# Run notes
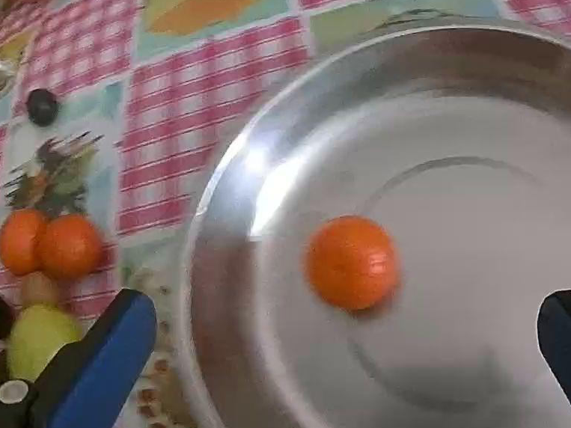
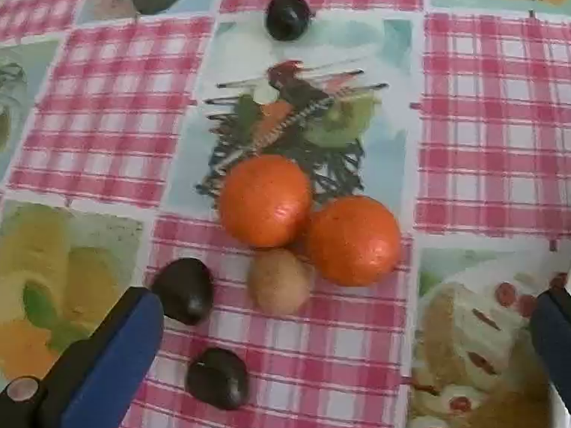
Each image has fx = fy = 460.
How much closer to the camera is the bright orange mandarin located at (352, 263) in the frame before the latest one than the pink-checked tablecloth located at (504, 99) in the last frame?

1.9 inches.

